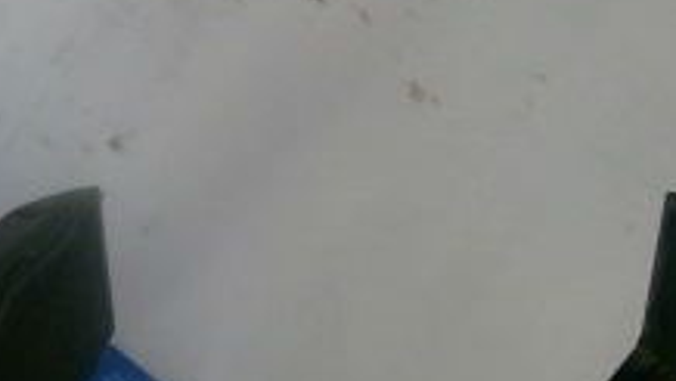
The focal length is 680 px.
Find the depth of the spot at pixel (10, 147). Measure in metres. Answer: It's about 0.311 metres away.
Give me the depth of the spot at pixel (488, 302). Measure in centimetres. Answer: About 33.1 centimetres from the camera.
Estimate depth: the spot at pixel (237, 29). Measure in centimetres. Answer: The depth is 31.6 centimetres.
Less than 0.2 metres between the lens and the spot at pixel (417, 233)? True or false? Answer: False.
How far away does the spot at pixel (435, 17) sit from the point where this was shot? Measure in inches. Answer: Roughly 12.7 inches.
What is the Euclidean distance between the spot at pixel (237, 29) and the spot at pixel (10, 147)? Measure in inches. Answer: It comes to 4.8 inches.
